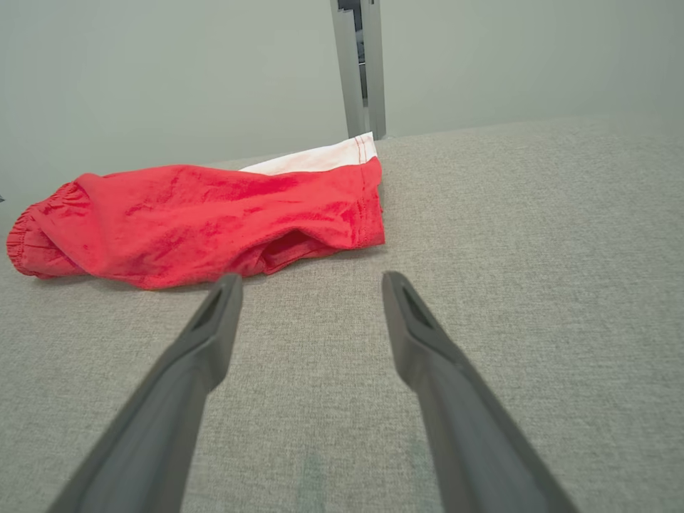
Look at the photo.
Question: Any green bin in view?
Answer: No.

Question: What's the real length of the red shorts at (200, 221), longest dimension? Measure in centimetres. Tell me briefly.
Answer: About 30.5 centimeters, I think.

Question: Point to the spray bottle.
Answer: I don't see a spray bottle.

